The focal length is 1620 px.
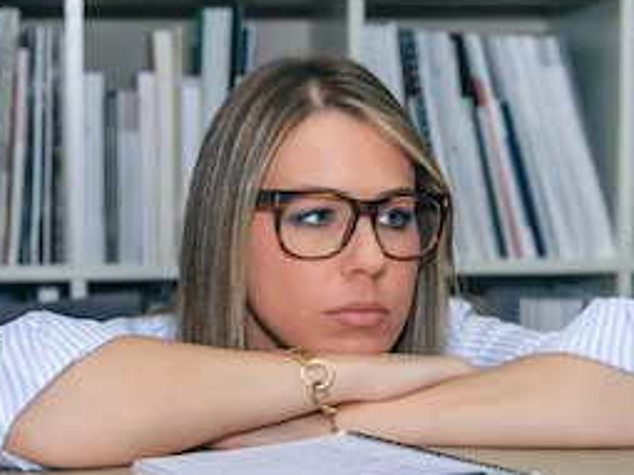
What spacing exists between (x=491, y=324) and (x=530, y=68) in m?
0.78

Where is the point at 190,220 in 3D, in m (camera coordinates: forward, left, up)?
(1.74, 0.14, 0.02)

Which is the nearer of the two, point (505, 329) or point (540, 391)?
point (540, 391)

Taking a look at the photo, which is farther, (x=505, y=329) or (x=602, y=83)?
(x=602, y=83)

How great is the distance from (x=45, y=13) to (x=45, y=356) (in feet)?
4.52

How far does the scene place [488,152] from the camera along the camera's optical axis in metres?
2.49

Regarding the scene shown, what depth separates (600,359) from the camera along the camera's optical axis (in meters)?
1.30

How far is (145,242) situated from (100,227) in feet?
0.23

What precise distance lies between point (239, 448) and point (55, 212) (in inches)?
49.0

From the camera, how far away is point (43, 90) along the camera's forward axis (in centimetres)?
239

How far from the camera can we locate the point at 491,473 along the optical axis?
1.00 m

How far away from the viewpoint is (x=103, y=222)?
2420 millimetres

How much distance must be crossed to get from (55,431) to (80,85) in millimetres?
1256

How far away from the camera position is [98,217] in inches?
94.9

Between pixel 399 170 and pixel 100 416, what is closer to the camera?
pixel 100 416

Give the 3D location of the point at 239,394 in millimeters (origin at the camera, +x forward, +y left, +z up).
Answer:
(1245, 59, -121)

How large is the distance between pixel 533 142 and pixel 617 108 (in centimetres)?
14

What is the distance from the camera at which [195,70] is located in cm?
247

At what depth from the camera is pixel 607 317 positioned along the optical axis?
1349 mm

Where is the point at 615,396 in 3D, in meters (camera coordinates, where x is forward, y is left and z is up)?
(1.25, -0.23, -0.12)

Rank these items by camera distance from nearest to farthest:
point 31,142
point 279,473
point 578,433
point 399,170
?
point 279,473 → point 578,433 → point 399,170 → point 31,142

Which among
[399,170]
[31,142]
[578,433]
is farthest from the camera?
[31,142]

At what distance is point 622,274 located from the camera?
98.2 inches
